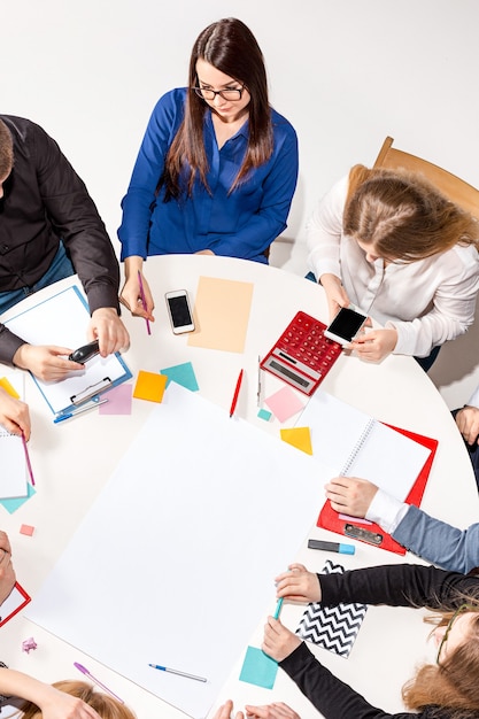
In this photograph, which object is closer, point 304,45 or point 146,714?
point 146,714

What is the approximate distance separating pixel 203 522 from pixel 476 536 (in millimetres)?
567

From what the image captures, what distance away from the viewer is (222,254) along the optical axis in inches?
80.0

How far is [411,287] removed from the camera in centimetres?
180

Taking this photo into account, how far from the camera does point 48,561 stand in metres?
1.39

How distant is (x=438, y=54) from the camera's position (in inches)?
119

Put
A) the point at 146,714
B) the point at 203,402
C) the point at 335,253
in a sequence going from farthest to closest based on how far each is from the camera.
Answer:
the point at 335,253 > the point at 203,402 > the point at 146,714

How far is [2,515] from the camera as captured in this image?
142cm

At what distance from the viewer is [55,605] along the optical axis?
1.35m

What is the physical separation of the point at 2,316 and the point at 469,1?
2.67 metres

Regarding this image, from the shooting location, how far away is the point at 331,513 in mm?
1467

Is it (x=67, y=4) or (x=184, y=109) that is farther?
(x=67, y=4)

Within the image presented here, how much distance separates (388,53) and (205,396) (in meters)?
2.18

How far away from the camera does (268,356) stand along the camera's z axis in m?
1.62

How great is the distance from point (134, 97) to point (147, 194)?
3.77ft

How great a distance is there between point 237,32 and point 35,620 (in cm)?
137

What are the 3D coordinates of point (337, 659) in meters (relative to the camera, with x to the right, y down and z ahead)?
(0.19, 0.59, 1.34)

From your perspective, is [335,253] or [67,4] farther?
[67,4]

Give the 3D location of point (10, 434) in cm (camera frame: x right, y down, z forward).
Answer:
(-50, 17, 150)

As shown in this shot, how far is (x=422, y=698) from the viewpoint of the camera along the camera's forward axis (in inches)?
50.8

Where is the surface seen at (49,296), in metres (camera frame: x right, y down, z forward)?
(-0.47, -0.15, 1.67)

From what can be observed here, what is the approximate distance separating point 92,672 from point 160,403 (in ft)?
1.86

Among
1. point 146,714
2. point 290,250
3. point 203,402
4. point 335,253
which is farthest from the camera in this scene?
point 290,250
